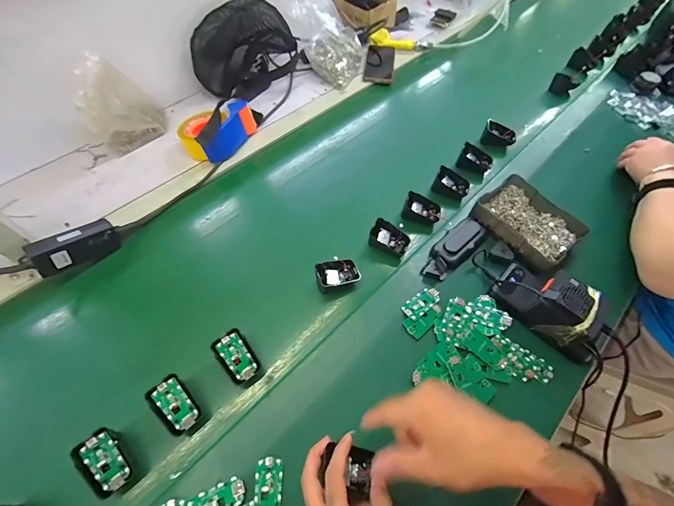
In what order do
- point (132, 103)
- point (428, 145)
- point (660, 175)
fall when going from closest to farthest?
point (660, 175), point (132, 103), point (428, 145)

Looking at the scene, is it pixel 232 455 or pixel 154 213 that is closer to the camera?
pixel 232 455

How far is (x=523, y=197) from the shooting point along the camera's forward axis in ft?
1.926

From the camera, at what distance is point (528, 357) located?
45.1cm

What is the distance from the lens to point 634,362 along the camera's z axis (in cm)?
63.8

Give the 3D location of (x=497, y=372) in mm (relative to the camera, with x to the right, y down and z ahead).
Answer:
(226, 167, 443)

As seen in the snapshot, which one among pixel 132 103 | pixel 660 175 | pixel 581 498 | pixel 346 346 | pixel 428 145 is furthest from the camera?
pixel 428 145

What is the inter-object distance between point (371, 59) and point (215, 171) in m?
0.618

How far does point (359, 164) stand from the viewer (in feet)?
2.933

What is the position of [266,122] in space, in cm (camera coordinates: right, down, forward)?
(-16.4, -30.8, 74.6)

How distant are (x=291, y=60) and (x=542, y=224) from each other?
0.698 m

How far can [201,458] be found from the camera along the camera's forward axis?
0.390m

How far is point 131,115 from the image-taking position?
2.121 feet

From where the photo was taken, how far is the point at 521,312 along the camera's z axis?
48.1 centimetres

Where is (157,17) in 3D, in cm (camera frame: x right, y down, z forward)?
(-48.2, -63.3, 85.3)

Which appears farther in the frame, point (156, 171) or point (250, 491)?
point (156, 171)

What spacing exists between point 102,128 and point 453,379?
2.485 ft

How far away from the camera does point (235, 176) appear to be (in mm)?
748

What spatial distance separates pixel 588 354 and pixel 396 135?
0.663 m

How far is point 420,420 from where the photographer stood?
0.286m

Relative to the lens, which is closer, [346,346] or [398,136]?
[346,346]

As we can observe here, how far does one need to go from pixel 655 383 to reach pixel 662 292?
37.7 cm

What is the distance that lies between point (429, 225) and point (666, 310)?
43.4 centimetres
